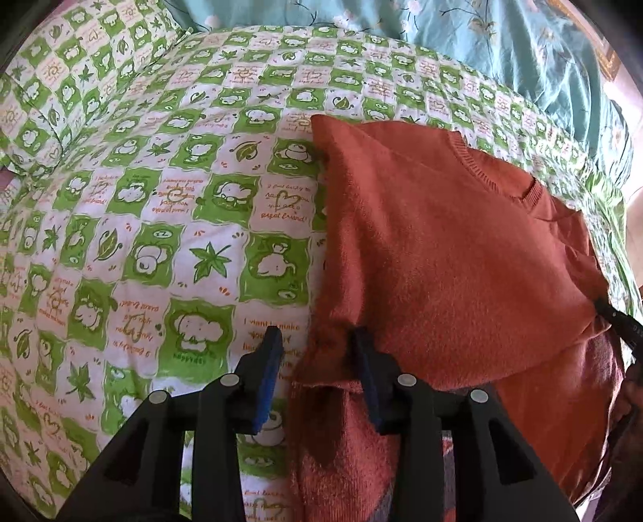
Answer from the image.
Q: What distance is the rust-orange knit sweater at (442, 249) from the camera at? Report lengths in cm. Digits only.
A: 13.4
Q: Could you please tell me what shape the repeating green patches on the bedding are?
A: Roughly square
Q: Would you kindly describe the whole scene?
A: A rust-orange sweater lies partly folded on a bed covered with green-and-white checked bedding printed with small white cartoon animals and leaves. Light blue fabric with a floral print is visible at the top. Black gripper jaws reach in from the bottom, and another dark gripper is at the right edge by the sweater.
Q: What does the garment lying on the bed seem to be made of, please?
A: Soft knitted fabric
